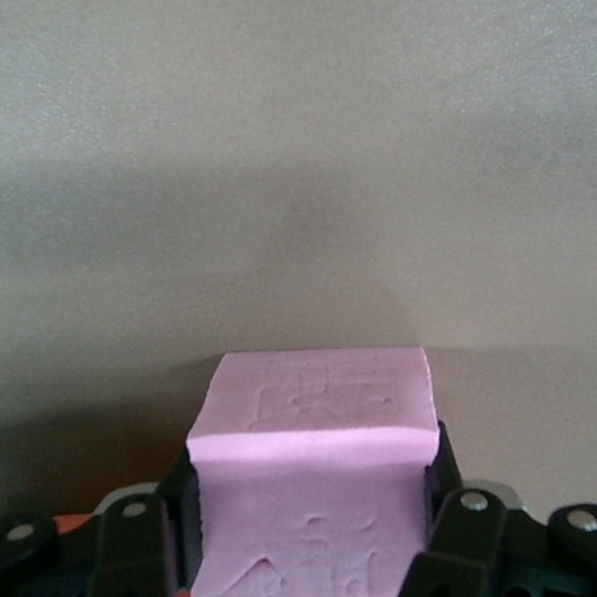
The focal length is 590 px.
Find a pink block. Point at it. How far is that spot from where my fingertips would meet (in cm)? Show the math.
Where the fingertips would meet: pixel (318, 448), depth: about 16.4 cm
Pink block: pixel (312, 444), depth: about 12.9 cm
Ahead = object depth - fingertip depth = 12.9 - 16.4 = -3.5 cm
Right of the fingertips: about 0.1 cm
Down from the fingertips: about -1.4 cm
Distance = sqrt(ahead^2 + right^2 + down^2) = sqrt((-3.5)^2 + 0.1^2 + (-1.4)^2) = 3.8 cm
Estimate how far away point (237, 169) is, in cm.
17.2
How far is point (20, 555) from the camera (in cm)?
9.9
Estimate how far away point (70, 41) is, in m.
0.168
